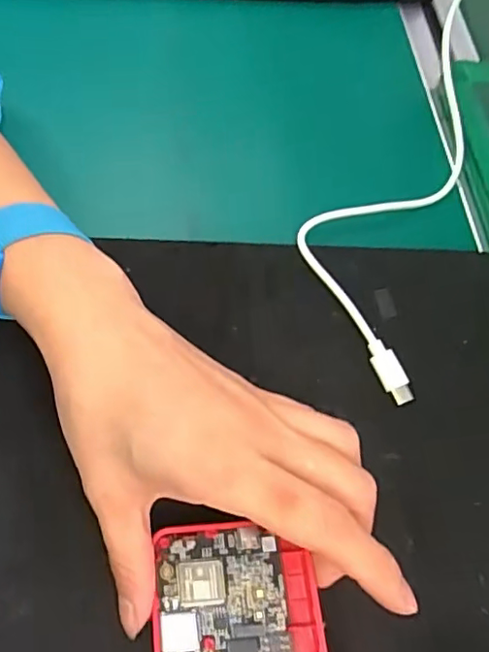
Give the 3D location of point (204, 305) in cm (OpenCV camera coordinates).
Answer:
(-2.1, -1.1, 27.7)

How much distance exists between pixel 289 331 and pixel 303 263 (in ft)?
0.115

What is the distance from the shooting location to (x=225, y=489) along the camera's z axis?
190 millimetres

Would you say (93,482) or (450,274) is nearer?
(93,482)

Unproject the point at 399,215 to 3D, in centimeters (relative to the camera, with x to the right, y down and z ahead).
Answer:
(8.1, -6.0, 31.5)

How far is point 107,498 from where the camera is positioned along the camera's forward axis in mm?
205

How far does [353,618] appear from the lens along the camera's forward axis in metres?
0.238

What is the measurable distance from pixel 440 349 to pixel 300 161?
231 millimetres

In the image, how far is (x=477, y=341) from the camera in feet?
0.943

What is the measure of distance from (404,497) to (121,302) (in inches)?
5.70

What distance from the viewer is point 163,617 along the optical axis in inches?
8.60

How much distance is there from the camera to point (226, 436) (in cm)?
19.3

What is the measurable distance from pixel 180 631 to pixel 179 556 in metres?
0.025

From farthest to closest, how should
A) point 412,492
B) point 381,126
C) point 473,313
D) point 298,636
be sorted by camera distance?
point 381,126 → point 473,313 → point 412,492 → point 298,636

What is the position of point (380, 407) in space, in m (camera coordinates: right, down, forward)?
(0.059, 0.035, 0.268)

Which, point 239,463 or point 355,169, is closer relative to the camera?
point 239,463

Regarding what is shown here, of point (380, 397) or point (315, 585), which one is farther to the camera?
point (380, 397)

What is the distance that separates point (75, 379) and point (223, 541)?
0.088 m

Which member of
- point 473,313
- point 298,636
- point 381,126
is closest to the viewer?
point 298,636

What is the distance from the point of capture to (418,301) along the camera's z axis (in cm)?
29.0

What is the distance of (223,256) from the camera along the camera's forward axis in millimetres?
284

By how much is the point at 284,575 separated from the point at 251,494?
59 mm

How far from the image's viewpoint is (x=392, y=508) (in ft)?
0.835
